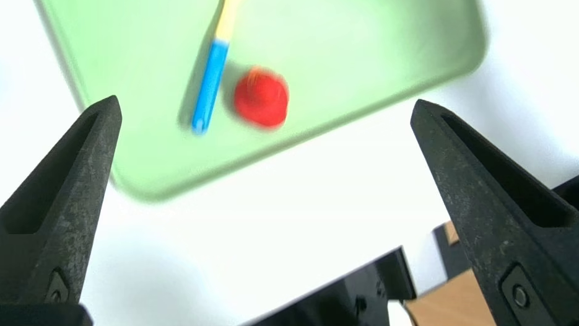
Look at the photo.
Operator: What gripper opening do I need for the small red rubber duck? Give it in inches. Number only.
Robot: 1.8
